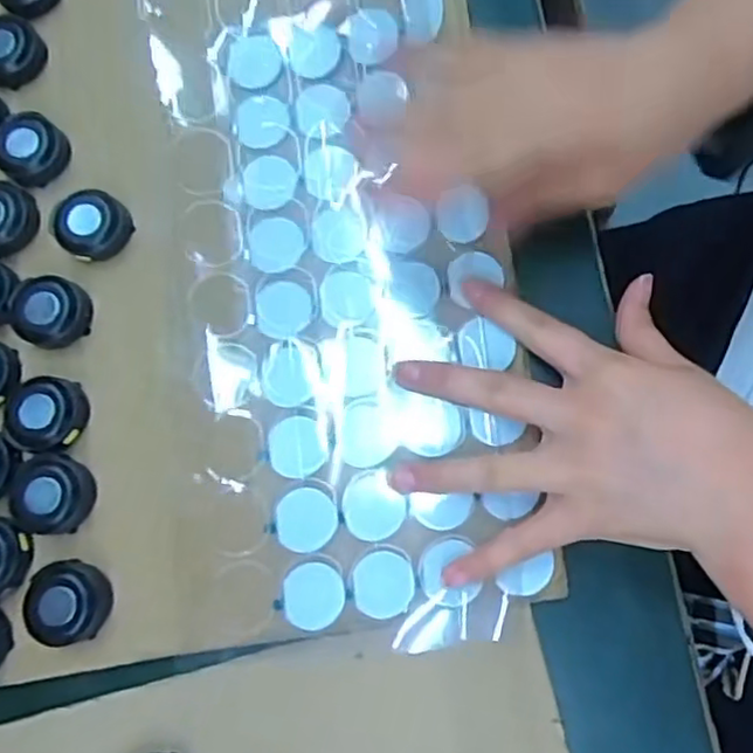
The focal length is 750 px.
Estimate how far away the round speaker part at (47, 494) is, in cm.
29.5
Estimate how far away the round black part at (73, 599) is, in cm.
28.9
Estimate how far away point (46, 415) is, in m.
0.30
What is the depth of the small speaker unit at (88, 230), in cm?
32.0
